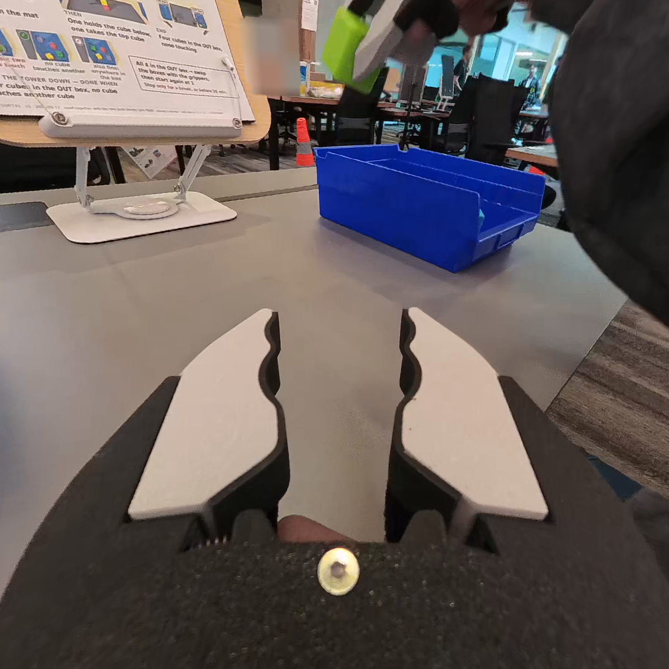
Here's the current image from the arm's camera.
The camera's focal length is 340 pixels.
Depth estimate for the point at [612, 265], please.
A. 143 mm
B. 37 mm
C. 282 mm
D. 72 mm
C
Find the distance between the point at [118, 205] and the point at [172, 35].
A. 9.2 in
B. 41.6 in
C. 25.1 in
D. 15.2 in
A
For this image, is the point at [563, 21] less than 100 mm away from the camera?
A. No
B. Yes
A
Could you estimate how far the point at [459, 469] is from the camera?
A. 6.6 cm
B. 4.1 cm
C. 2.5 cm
A
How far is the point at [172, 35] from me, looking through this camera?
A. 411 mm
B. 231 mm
A
